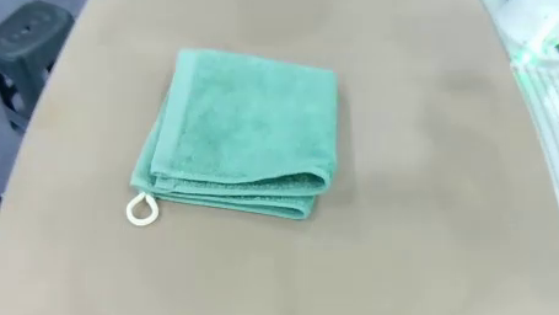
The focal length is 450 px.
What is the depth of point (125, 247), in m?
0.38
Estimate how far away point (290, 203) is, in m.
0.40
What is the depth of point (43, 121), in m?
0.44
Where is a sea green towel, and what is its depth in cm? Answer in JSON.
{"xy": [242, 139], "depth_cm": 43.7}
